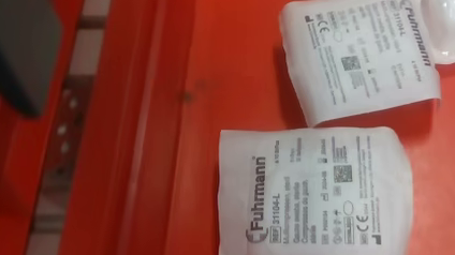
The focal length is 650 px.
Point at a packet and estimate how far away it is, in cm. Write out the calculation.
Location: (314, 199)
Edges: (218, 201), (412, 199)
Apparent span = √((412 − 218)² + (201 − 199)²) = 194 px
Real span ≈ 8.7 cm
Depth = focal length × real span ÷ apparent span = 650 × 8.7 ÷ 194 = 29.1 cm
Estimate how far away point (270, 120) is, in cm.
33.7
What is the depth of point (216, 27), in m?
0.36
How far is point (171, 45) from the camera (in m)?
0.32
